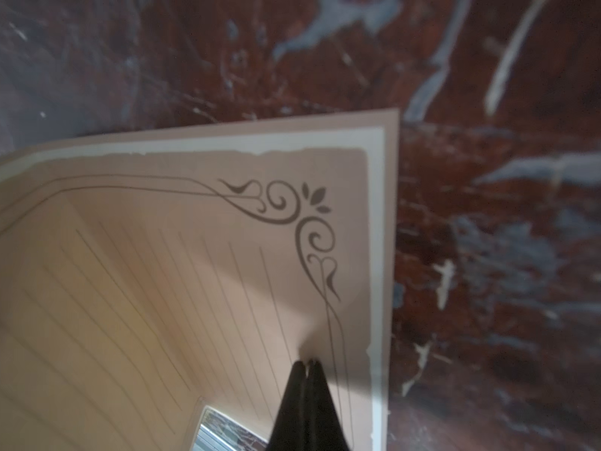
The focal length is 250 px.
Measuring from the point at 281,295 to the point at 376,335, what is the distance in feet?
0.10

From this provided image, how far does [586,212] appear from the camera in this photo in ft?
0.12

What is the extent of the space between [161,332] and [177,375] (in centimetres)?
2.9

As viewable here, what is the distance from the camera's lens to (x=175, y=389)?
0.15 meters

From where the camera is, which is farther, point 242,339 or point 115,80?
point 242,339

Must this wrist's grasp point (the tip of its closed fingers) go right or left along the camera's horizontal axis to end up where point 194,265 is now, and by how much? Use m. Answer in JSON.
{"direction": "left", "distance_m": 0.042}

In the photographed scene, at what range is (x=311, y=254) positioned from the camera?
0.07m

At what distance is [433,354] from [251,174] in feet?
0.21

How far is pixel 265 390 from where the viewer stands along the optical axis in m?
0.12

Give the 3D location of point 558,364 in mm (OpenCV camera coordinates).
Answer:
(53, 27, 51)

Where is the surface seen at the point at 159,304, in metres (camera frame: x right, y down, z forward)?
(-0.070, 0.037, 0.126)

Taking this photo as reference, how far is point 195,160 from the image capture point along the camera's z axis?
70mm

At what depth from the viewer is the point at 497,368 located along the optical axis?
5.8 centimetres

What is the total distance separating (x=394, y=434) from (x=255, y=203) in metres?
0.09

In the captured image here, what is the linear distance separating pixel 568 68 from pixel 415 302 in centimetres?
4.6

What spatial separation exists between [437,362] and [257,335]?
0.07 meters

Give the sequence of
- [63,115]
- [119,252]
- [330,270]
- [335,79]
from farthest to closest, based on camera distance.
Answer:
[119,252] → [63,115] → [330,270] → [335,79]

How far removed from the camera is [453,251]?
5.0cm

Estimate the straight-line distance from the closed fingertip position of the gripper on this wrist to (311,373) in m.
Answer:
0.01

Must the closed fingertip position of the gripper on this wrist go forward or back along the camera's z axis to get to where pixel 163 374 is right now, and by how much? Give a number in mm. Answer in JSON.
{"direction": "forward", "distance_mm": 48}

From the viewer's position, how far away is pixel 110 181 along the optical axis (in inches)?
3.70

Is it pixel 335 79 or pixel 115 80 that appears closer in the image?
pixel 335 79

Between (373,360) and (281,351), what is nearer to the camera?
(373,360)

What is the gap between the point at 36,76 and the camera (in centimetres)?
8.6

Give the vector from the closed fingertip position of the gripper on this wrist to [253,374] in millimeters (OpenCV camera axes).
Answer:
(-25, 14, 25)

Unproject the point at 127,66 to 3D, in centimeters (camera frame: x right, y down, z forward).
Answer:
(-4.4, -3.8, 6.6)

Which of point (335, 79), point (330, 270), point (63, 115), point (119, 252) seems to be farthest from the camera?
point (119, 252)
